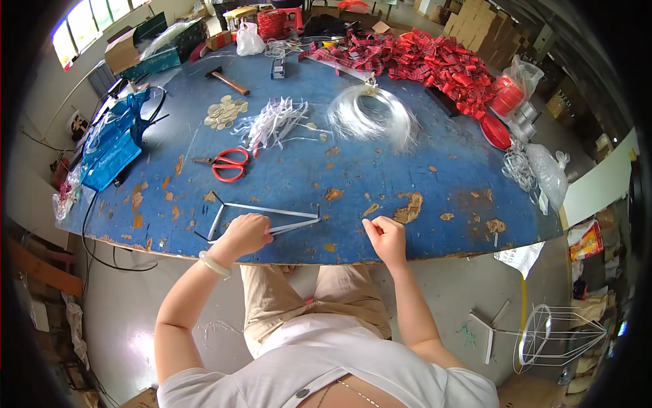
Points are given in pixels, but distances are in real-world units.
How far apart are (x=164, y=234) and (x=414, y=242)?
1.949 ft

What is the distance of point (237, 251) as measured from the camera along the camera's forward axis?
0.301 meters

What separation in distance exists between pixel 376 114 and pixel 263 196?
391 millimetres

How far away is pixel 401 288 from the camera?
37.3 centimetres

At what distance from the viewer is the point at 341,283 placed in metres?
0.555

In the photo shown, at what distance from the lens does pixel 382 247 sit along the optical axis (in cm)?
37.9

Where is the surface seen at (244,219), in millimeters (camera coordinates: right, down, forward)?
(-142, 20, 344)

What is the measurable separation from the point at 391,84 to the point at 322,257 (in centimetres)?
64.9

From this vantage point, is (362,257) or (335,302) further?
(335,302)

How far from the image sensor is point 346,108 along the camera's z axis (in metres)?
0.546

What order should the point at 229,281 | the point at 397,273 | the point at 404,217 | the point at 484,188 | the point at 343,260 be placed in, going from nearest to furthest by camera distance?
the point at 397,273 < the point at 343,260 < the point at 404,217 < the point at 484,188 < the point at 229,281

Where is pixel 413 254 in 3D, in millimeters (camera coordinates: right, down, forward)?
(198, 105, 435)

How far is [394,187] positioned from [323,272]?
1.058ft

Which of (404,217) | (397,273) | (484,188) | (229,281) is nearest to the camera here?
(397,273)

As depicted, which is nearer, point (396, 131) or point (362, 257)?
point (362, 257)

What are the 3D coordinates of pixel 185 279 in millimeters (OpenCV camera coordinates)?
(-217, 109, 254)

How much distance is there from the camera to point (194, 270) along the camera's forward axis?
0.266 metres

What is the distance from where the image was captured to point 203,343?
0.810 metres

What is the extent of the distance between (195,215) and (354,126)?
0.462 metres

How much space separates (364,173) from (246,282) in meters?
0.463

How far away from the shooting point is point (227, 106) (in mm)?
542

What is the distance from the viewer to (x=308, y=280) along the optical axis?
0.962m

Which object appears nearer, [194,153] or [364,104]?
[194,153]
